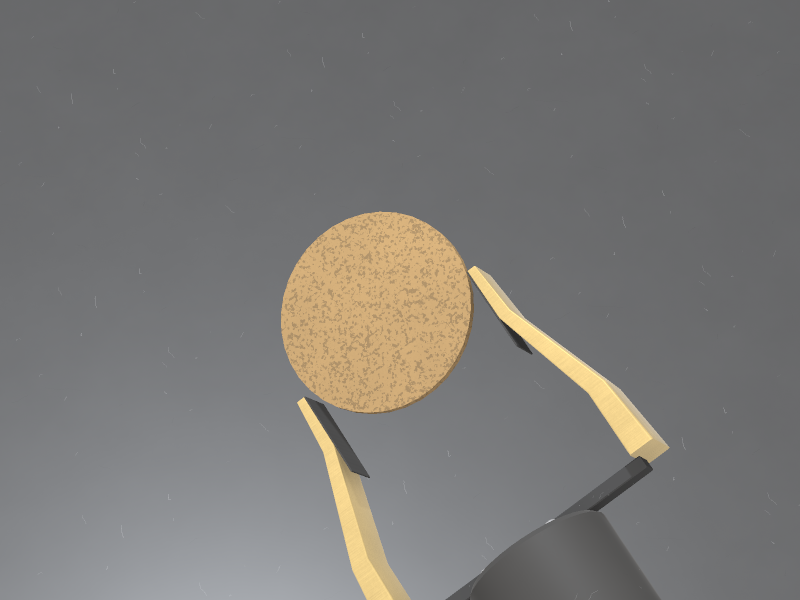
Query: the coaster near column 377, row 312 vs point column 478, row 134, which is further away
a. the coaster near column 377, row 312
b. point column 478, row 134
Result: b.
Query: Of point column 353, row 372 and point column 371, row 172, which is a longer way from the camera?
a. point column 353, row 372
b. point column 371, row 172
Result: b.
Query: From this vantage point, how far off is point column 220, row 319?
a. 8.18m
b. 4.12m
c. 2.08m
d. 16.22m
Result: c.
